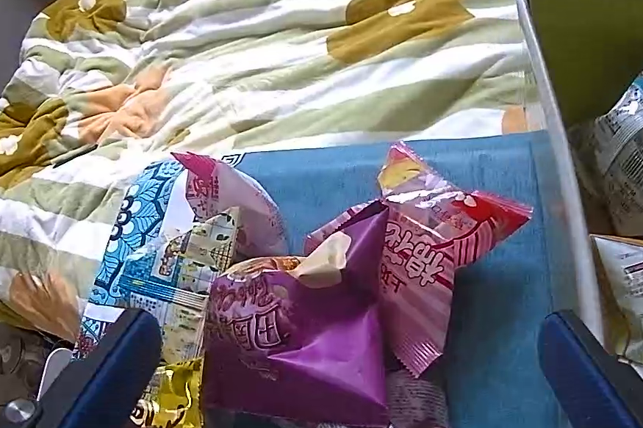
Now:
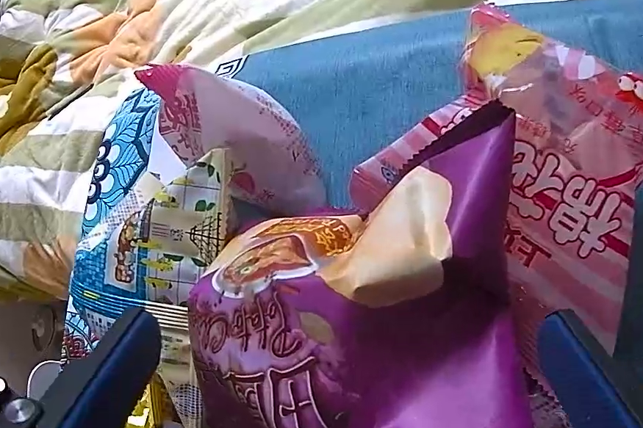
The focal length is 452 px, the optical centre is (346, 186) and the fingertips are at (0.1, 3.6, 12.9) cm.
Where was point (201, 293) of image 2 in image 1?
[220, 281]
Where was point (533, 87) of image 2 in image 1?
[406, 196]
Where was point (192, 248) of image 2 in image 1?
[210, 261]
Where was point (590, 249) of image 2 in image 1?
[426, 281]
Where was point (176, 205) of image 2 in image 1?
[206, 235]
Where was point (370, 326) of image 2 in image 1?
[305, 296]
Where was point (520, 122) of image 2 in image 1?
[393, 213]
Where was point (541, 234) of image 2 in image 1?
[401, 272]
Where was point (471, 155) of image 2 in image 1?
[364, 226]
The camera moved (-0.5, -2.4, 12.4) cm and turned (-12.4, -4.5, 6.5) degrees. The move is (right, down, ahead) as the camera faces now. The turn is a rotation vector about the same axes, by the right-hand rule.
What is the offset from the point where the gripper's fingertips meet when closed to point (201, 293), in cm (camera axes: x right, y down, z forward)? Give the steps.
In image 1: (220, 281)
Lens distortion: small
Without the rotation = (220, 281) rotated by (12.4, 4.5, -6.5) degrees = (266, 192)
Shift in y = 192 − 293 = -101 px
Pixels from centre = 192 − 186 = 6 px
Depth = (focal length × move down − pixels from centre × move ahead) ÷ shift = (452 × (-2.4) − 6 × 12.4) ÷ (-101) = (-1084.8 − 74.4) ÷ (-101) = -1159.2 ÷ (-101) = 11.5 cm
Right of the camera ≈ -3.9 cm
Down from the camera ≈ 2.9 cm
Offset = (right, down, depth) − fingertips = (-3.9, 2.9, 11.5) − (0.1, 3.6, 12.9) = (-4.0, -0.7, -1.4) cm
Would closing now pinch that exact spot? maybe
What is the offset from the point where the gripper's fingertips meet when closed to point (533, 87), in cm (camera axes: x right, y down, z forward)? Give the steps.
In image 1: (406, 196)
Lens distortion: too large to triangulate
Estimated depth ≈ 12.4 cm
Right of the camera ≈ 5.6 cm
Down from the camera ≈ -2.9 cm
Offset = (right, down, depth) − fingertips = (5.6, -2.9, 12.4) − (0.1, 3.6, 12.9) = (5.5, -6.5, -0.5) cm
Would closing now pinch that exact spot? no
